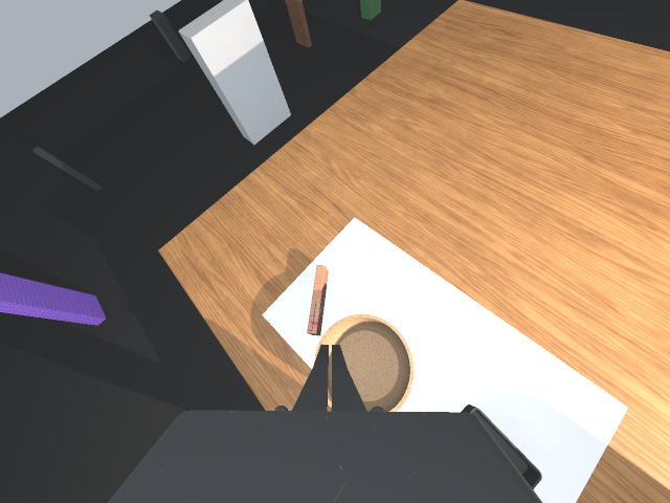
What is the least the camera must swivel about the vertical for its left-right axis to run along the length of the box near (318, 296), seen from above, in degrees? 84 degrees
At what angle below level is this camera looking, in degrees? 64 degrees
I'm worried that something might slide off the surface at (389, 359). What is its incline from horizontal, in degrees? 0 degrees
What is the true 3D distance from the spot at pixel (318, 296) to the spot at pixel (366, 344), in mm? 102 mm
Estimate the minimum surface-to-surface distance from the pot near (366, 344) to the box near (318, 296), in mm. 19 mm
